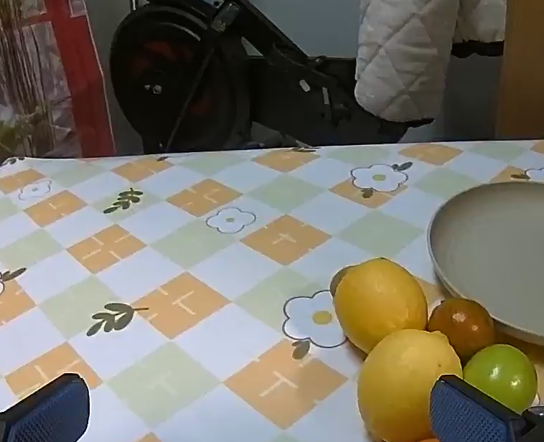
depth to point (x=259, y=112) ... 1.39 m
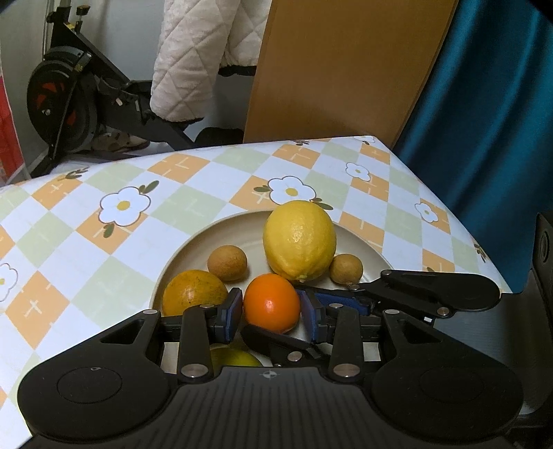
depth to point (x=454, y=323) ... 0.10 m
